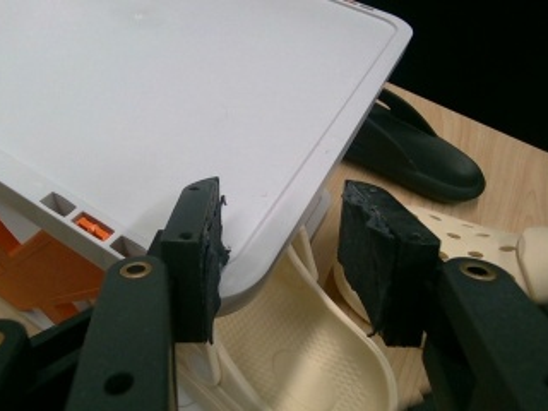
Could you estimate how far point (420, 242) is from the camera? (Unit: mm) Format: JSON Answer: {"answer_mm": 74}
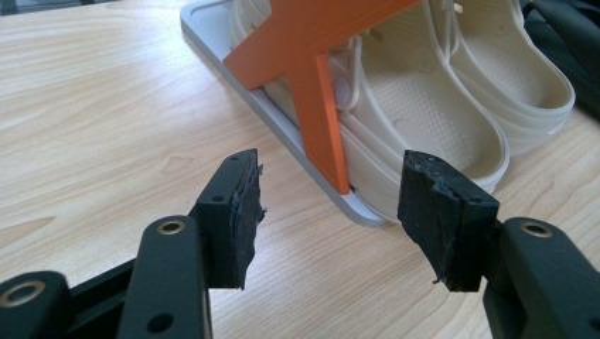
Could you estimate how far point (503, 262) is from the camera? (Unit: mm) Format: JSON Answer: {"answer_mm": 69}
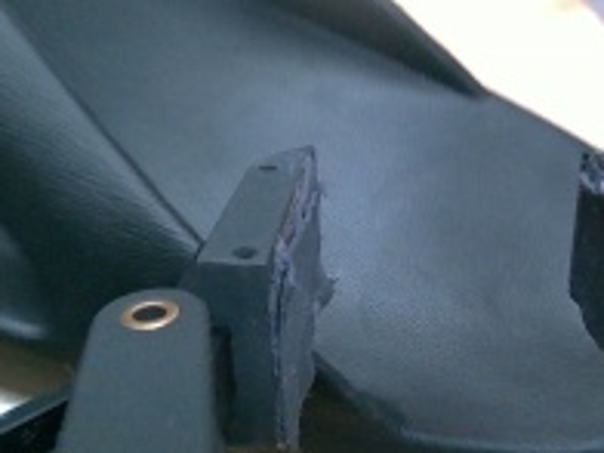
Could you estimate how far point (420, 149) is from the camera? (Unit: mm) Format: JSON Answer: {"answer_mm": 172}
